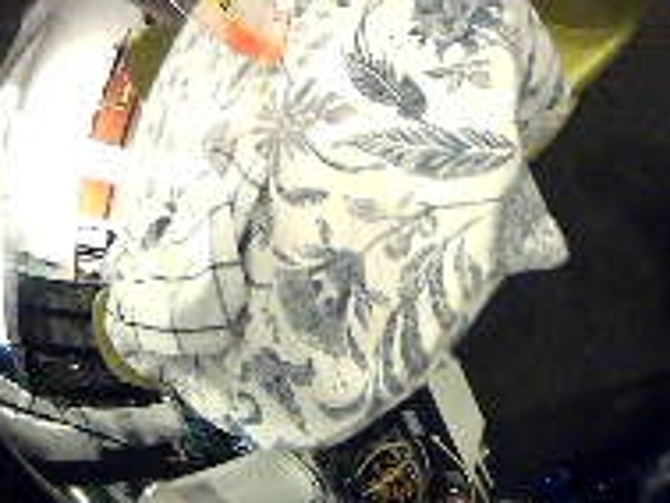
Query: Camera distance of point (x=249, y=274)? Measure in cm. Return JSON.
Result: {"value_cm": 25.7}
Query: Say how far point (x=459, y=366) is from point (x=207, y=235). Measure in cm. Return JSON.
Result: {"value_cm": 83.8}
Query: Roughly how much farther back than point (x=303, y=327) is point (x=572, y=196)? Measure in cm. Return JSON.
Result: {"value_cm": 40.2}
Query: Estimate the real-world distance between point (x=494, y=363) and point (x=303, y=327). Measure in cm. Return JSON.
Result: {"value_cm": 86.1}
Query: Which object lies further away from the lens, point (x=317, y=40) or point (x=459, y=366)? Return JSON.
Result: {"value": "point (x=459, y=366)"}
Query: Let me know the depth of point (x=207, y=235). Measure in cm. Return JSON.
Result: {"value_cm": 25.3}
